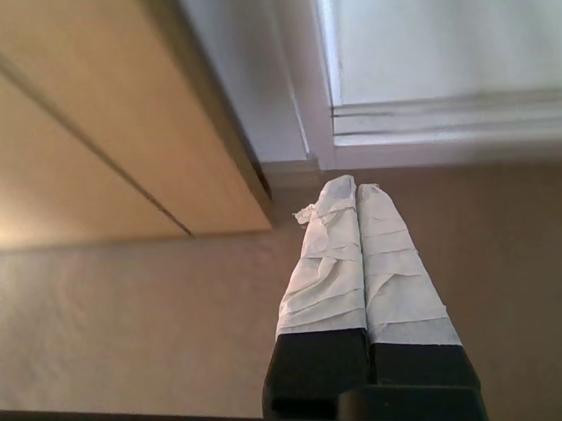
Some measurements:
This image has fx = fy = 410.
[request] Please determine whether the spot at (57, 99) is closer to the camera than the spot at (36, 154).
[reply] yes
[request] Along the optical axis, what's the offset from the spot at (104, 33) to the spot at (530, 390)? Round it. Tell me briefly.
[reply] Just about 24 cm.
[request] Would you say the spot at (485, 332) sits under 31 cm away from the camera?
[reply] no
[request] Distance of the spot at (165, 165) from the lens? Round it. Answer in a sentence.
[reply] The camera is 55 cm from the spot at (165, 165).
[request] How far does the camera sit from the spot at (63, 206)? Round it. Tell me briefly.
[reply] 67 cm or so.
[request] Between the spot at (36, 154) and the spot at (530, 390), how far is it? Round it. Answer in a sentence.
[reply] My estimate is 76 cm.
